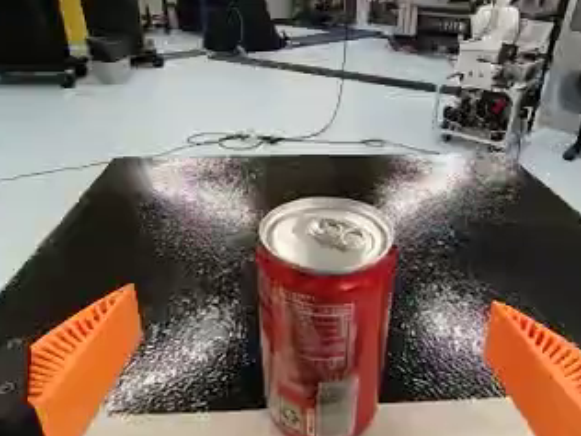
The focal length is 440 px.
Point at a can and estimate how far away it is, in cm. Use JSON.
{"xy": [326, 256], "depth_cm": 16.5}
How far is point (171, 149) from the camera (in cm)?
264.3
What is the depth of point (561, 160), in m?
2.73
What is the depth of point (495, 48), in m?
2.53
